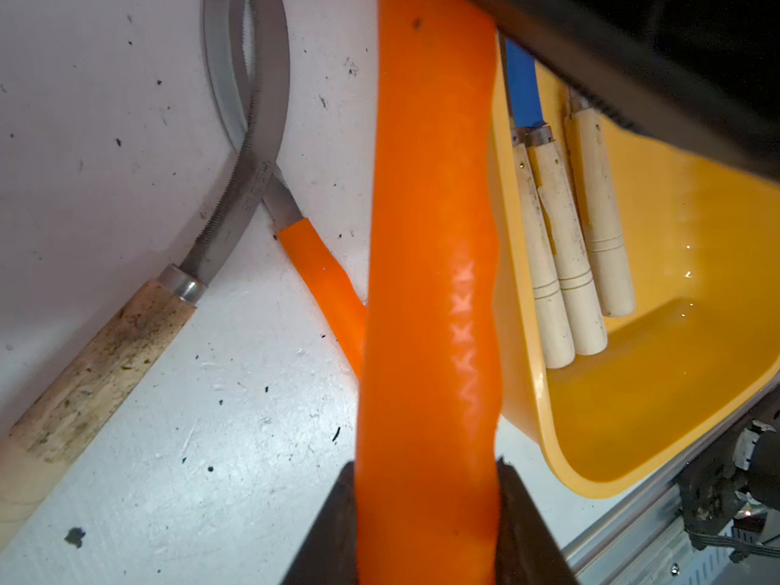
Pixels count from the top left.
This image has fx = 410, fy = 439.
Which way, closer to the camera or farther from it, must the bright orange plastic handle seen at x=454, y=547 be carried to arrive at the soiled wooden handle seen at x=40, y=462?
Answer:
farther
With the bright orange plastic handle seen at x=454, y=547 as reference, answer right or left: where is the soiled wooden handle seen at x=40, y=462 in the image?
Answer:
left
